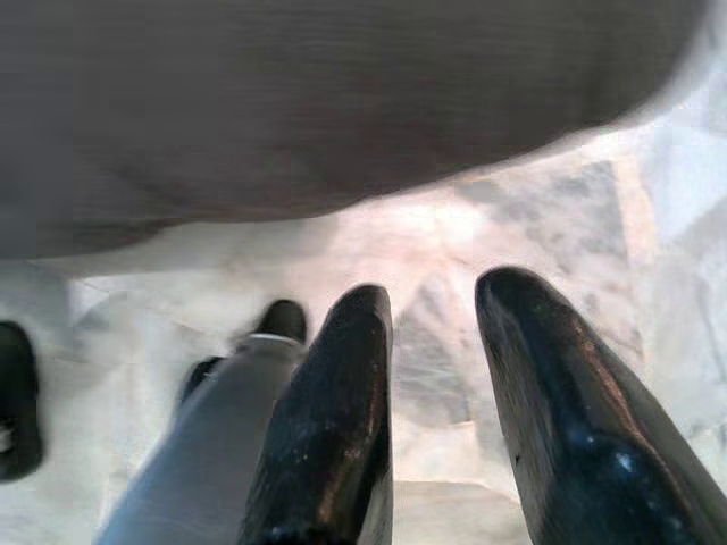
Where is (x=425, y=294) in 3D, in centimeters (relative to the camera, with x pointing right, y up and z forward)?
(9.4, -4.3, 68.7)

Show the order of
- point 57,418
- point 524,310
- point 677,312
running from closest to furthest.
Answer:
point 524,310 < point 57,418 < point 677,312

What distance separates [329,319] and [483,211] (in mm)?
657

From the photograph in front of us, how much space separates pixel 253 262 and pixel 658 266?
0.672 m

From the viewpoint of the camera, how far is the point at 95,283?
60.6cm

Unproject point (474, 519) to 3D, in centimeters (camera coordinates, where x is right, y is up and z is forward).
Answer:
(17.5, -39.8, 71.5)

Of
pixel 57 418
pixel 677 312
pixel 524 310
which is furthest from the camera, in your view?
pixel 677 312

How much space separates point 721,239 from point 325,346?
0.977m

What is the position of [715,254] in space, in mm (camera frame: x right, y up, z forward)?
(623, 20, 803)

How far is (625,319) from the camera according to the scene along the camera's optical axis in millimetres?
765

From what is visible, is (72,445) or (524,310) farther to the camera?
(72,445)

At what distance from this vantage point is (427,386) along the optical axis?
2.269 ft

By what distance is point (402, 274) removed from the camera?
2.229 feet

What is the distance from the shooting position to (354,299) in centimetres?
8.4

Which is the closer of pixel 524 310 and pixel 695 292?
pixel 524 310

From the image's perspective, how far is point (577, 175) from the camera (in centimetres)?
73.5

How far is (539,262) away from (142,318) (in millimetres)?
593

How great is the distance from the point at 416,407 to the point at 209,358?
310 millimetres

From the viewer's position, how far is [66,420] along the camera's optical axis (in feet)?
1.986

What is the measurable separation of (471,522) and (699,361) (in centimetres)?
49.2

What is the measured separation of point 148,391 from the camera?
24.54 inches

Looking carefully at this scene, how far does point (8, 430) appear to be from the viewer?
0.507 meters

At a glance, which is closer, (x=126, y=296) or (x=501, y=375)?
(x=501, y=375)
